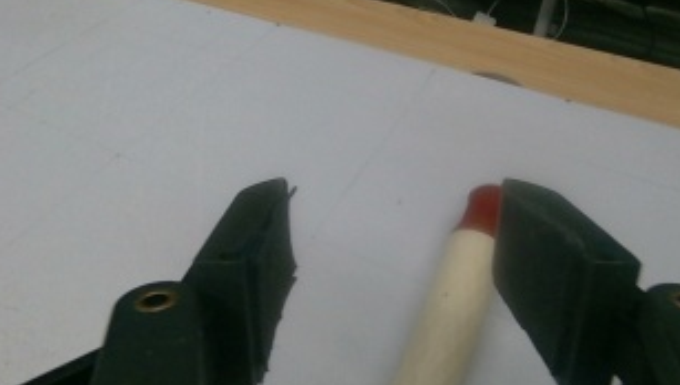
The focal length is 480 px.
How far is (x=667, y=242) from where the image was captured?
0.204 meters

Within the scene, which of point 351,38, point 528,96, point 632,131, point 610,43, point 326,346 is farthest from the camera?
point 610,43

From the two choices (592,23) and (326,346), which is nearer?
(326,346)

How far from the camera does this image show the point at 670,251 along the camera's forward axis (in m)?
0.201

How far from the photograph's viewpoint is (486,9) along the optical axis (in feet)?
5.291

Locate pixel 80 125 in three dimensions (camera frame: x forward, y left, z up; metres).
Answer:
(0.277, 0.146, 0.038)

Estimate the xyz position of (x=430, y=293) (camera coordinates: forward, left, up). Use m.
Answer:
(0.173, -0.033, -0.037)

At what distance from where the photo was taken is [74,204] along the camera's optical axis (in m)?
0.235

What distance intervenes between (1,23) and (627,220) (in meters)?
0.429

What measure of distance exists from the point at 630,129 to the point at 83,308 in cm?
27.9

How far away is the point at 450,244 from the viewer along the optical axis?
184 mm

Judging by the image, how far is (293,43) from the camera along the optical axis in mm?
328

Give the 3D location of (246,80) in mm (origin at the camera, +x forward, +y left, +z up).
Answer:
(299, 57, 69)

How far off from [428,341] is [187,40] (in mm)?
269

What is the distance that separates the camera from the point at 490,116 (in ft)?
0.874

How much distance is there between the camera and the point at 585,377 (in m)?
0.075

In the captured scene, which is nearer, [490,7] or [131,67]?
[131,67]

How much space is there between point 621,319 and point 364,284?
0.131 metres

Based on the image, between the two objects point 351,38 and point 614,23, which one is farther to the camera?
point 614,23

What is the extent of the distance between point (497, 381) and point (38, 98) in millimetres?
297

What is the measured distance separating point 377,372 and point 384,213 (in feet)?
0.247

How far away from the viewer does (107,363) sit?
0.193ft

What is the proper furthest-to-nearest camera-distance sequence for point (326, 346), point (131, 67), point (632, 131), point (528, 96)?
point (131, 67)
point (528, 96)
point (632, 131)
point (326, 346)
